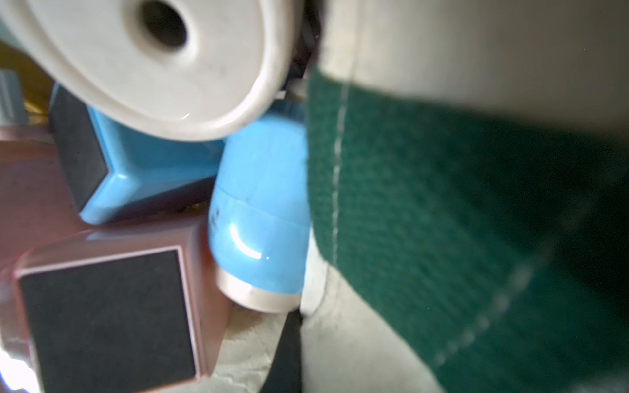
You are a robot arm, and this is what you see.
[INFO] the spot at pixel <120, 300> depth estimate: 8.2 centimetres
[INFO] distance from camera to the spot at pixel <188, 24>: 4.9 centimetres
[INFO] the spot at pixel <160, 314> depth from viewpoint: 8.5 centimetres
